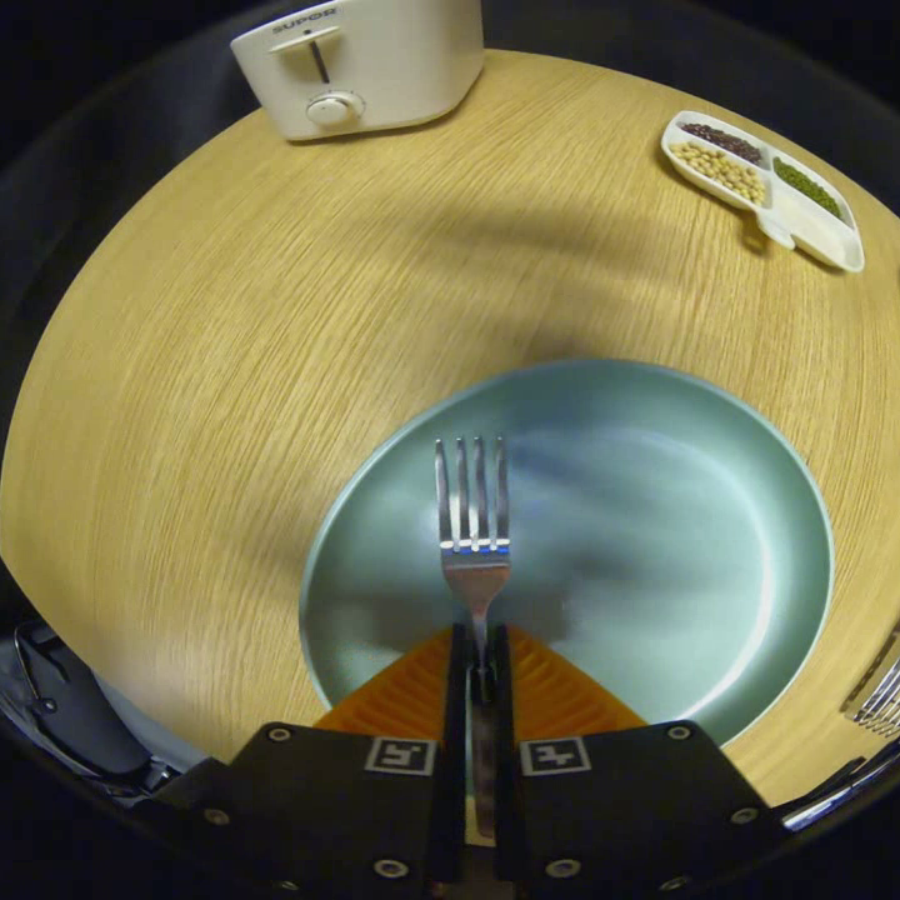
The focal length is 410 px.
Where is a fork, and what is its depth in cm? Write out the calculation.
Position in the image: (475, 545)
Endpoints: (441, 556), (509, 552)
Apparent span = √((509 - 441)² + (556 - 552)²) = 68 px
Physical span ≈ 2.3 cm
Distance from the camera = focal length · physical span / apparent span = 410 · 2.3 / 68 = 13.9 cm
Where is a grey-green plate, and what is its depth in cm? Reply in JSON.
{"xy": [669, 583], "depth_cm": 14.6}
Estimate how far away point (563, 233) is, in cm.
16.8
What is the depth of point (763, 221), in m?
0.15
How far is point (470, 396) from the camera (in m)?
0.13
